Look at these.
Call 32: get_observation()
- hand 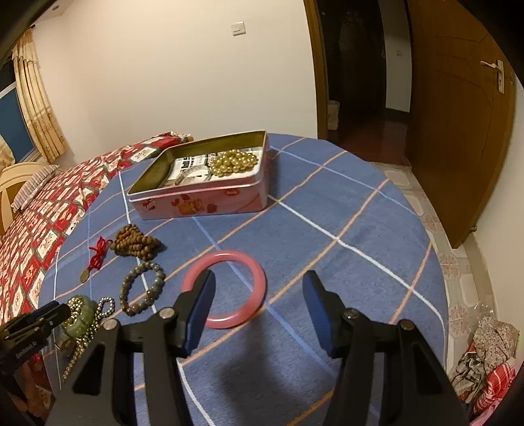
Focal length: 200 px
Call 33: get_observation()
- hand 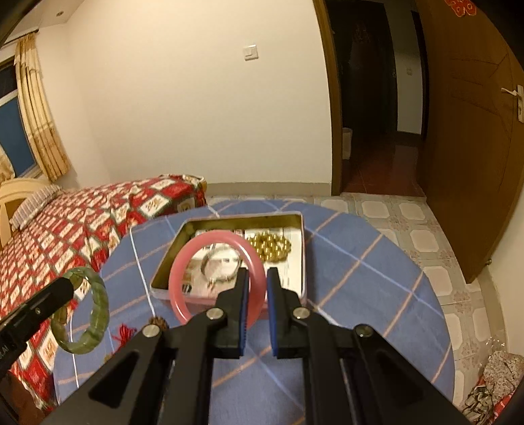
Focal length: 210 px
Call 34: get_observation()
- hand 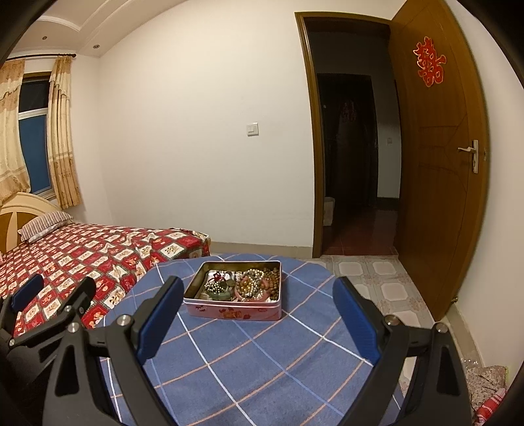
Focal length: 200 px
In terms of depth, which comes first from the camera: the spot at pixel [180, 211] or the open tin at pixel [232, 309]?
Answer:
the open tin at pixel [232, 309]
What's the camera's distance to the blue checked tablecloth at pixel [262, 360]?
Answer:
approximately 27.0cm
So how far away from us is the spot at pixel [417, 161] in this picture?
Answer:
approximately 106.4cm
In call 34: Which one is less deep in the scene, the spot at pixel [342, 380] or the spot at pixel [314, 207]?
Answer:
the spot at pixel [342, 380]
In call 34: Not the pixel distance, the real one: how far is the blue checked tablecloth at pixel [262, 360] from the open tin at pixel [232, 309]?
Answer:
approximately 11.5cm
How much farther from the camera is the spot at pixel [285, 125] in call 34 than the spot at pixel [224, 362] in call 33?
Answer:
112.9cm
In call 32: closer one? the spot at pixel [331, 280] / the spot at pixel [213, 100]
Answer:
the spot at pixel [331, 280]
